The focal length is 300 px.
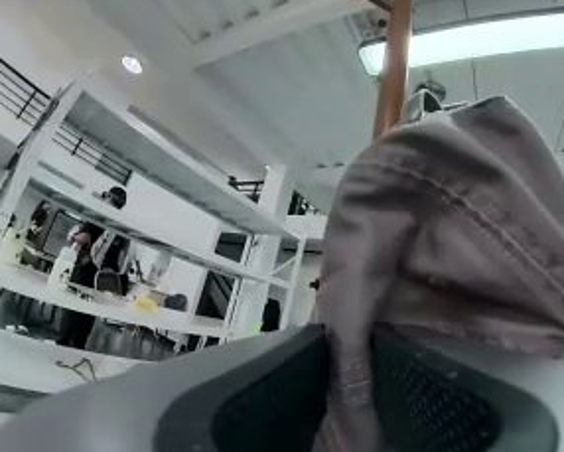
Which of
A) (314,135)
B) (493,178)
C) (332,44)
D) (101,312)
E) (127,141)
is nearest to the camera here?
(493,178)

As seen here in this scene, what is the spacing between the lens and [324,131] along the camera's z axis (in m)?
2.80

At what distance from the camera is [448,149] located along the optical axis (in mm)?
95

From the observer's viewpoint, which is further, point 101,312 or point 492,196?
point 101,312

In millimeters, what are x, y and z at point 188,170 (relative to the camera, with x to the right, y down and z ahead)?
(-550, -310, 1725)

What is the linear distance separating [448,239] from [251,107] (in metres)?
2.89

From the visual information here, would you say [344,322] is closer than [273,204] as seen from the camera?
Yes

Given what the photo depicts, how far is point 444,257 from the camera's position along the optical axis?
3.92 inches

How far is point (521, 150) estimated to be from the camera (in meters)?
0.09

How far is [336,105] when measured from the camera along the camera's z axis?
238.7 centimetres

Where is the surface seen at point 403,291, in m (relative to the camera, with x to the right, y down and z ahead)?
(0.045, 0.026, 0.108)

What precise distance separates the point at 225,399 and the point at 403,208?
0.272ft

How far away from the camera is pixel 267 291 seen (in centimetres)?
289.2

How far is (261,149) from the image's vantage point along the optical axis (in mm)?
2921

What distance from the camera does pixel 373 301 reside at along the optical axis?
106mm

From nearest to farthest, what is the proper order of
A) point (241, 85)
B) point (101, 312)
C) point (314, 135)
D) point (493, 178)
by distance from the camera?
point (493, 178), point (101, 312), point (241, 85), point (314, 135)

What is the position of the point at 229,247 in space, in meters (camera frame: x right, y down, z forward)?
(-0.847, 0.356, 4.945)

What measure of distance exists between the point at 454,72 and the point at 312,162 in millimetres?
2011

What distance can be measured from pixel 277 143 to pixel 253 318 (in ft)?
5.69

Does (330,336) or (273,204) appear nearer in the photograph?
(330,336)

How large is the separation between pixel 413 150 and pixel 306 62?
2.27 meters

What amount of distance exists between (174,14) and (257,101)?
1.05 meters

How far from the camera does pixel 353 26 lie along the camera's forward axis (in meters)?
1.59
